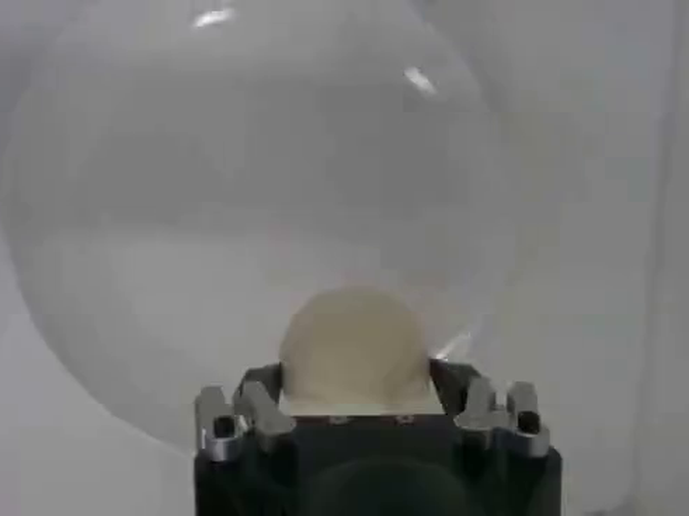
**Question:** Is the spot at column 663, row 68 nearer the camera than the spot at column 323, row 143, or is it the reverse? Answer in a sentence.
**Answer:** Of the spot at column 663, row 68 and the spot at column 323, row 143, the one in front from the camera's view is the spot at column 323, row 143.

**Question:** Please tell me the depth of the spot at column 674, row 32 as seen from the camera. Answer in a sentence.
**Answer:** The distance between the lens and the spot at column 674, row 32 is 37.3 centimetres.

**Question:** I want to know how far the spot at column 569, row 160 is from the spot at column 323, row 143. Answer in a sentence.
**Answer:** The distance from the spot at column 569, row 160 to the spot at column 323, row 143 is 20.3 centimetres.

